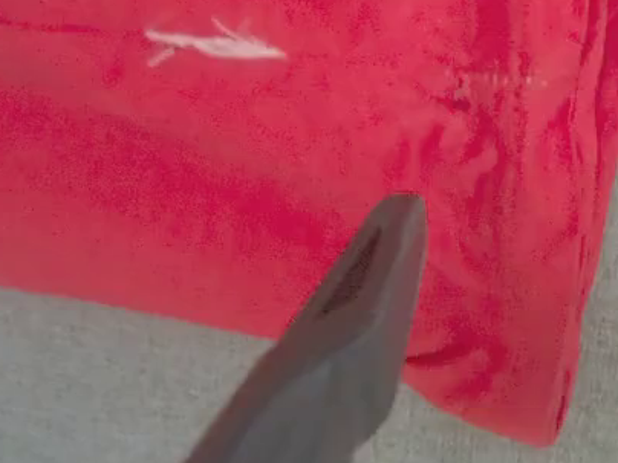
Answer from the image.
How far back from the lens is the spot at pixel <312, 443>? Roughly is fine. 3 inches
Which one is deeper in the image, the spot at pixel <380, 220> or the spot at pixel <35, 187>? The spot at pixel <35, 187>
in the picture how much farther away the spot at pixel <69, 408> is than the spot at pixel <156, 32>
Roughly is fine. 2 inches
What's the depth to the spot at pixel <13, 187>? Roughly is fine. 7 inches
Let me check the distance from the spot at pixel <35, 187> to the spot at pixel <380, 220>. Roughly is fine. 4 inches
